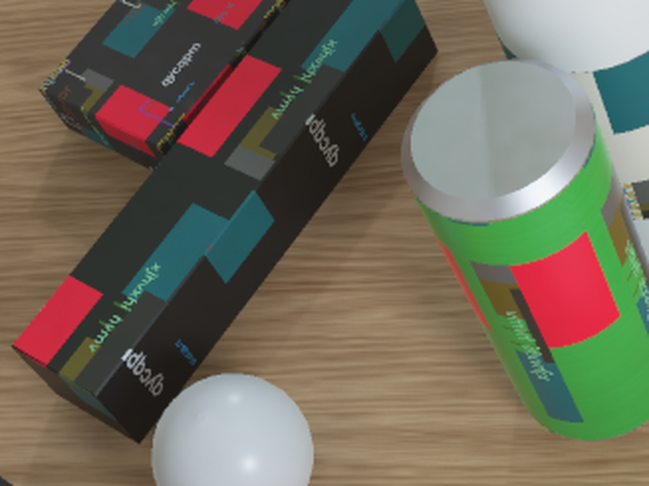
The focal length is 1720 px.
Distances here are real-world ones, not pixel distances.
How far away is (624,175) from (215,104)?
6.89 inches

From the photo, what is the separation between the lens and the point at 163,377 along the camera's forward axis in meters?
0.60

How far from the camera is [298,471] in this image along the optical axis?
54.1 cm

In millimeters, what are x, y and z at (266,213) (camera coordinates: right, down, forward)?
(-20, -11, 609)

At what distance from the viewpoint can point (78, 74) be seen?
26.61 inches

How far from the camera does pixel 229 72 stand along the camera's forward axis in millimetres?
652

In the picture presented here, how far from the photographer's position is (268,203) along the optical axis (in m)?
0.61

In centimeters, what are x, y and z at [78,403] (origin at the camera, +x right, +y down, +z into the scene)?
(-8.7, 5.7, 61.1)

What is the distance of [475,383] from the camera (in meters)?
0.57

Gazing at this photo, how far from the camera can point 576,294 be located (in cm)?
47.2

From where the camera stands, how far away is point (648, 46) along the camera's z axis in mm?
472

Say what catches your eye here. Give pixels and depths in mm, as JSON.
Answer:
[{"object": "ball", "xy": [233, 455], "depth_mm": 529}, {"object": "box", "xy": [161, 52], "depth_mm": 667}]
